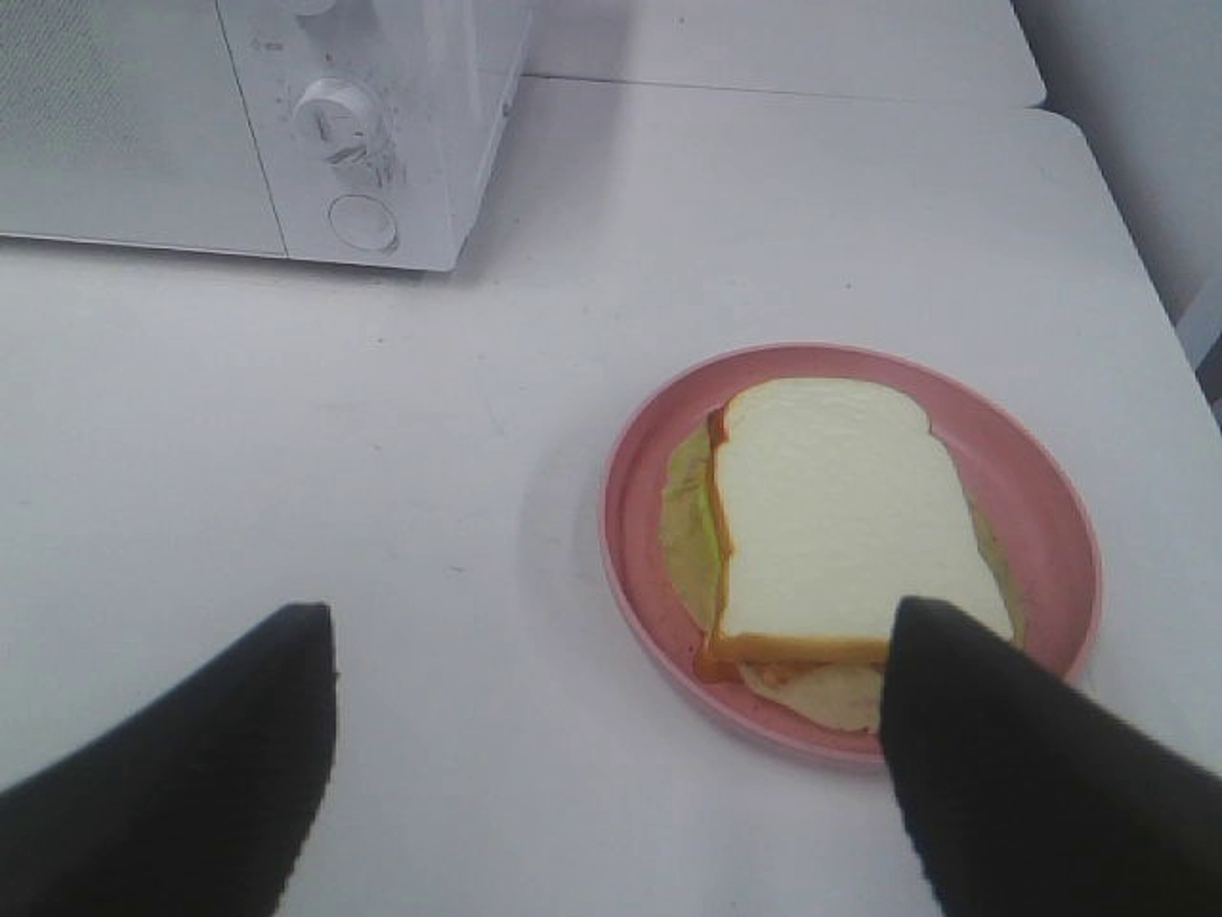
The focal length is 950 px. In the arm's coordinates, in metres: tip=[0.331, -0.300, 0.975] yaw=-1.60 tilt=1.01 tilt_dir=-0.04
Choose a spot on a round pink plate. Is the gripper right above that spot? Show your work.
Round pink plate: pixel (640, 480)
Where the gripper would land: below the image
Error right in the image: about 0.025 m
Error up in the image: about 0.191 m
Image right, in the arm's axes = (cos(yaw), sin(yaw)) = (cos(-1.60), sin(-1.60)) = (-0.029, -1.000)
Image up, in the arm's axes = (-sin(yaw), cos(yaw)) = (1.000, -0.029)
Move = error right * image right + error up * image up = 0.025 * (-0.029, -1.000) + 0.191 * (1.000, -0.029) = (0.190, -0.031) m
Target = tip + move = (0.331, -0.300) + (0.190, -0.031) = (0.521, -0.331) m
Length of the move = sqrt(0.190^2 + (-0.031)^2) = 0.193 m
Lined up (within 0.02 m)? 0.193 >= 0.02, so no
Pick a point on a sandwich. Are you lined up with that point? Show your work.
Sandwich: pixel (831, 518)
Where the gripper would land: below the image
Error right in the image: about 0.099 m
Error up in the image: about 0.150 m
Image right, in the arm's axes = (cos(yaw), sin(yaw)) = (cos(-1.60), sin(-1.60)) = (-0.029, -1.000)
Image up, in the arm's axes = (-sin(yaw), cos(yaw)) = (1.000, -0.029)
Move = error right * image right + error up * image up = 0.099 * (-0.029, -1.000) + 0.150 * (1.000, -0.029) = (0.147, -0.103) m
Target = tip + move = (0.331, -0.300) + (0.147, -0.103) = (0.478, -0.403) m
Length of the move = sqrt(0.147^2 + (-0.103)^2) = 0.179 m
Lined up (within 0.02 m)? 0.179 >= 0.02, so no
